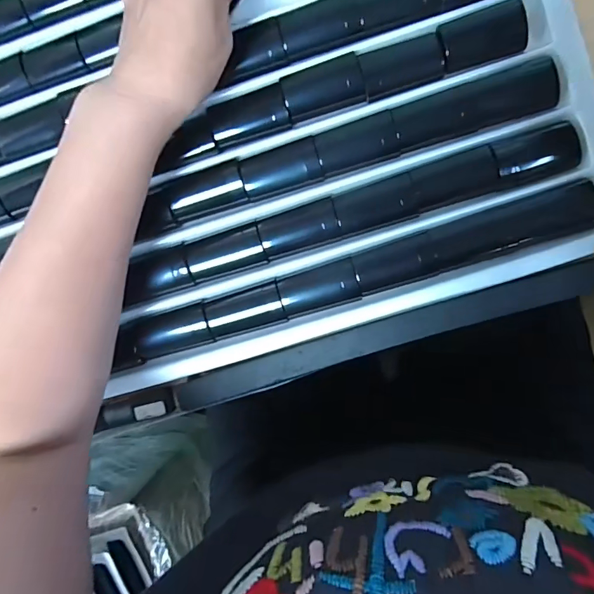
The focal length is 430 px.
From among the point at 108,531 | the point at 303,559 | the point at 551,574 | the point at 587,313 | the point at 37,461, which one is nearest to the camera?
the point at 551,574

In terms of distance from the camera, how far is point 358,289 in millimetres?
311

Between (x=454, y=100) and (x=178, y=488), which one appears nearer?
(x=454, y=100)

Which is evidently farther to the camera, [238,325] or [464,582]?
[238,325]

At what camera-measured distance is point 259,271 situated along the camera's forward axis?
31.9 cm

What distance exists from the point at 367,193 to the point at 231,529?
0.248 meters

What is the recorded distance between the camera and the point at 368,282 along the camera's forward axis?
310mm

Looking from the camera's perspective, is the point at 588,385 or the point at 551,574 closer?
the point at 551,574

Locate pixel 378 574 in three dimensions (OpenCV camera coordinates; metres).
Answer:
(0.040, 0.134, 0.211)

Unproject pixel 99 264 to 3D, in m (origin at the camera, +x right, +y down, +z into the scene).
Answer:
(-0.122, -0.021, 0.269)

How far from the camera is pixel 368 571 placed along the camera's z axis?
8.41 inches

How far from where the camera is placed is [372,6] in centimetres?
29.5

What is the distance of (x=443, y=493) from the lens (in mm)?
267

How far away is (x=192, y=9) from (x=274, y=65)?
73 millimetres

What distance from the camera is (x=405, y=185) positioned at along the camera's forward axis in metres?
0.298

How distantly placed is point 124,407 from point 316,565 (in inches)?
7.50

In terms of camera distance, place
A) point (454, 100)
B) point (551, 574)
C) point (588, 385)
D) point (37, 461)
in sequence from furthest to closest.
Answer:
point (588, 385)
point (454, 100)
point (37, 461)
point (551, 574)

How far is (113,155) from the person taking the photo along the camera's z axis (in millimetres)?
246

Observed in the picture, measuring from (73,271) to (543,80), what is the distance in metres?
0.332

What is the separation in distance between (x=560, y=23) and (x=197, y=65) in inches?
9.84

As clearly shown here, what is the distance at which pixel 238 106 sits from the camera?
0.310m

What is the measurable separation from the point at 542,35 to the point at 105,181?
315 millimetres

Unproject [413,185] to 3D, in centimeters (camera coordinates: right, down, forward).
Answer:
(8.3, -8.0, 29.7)
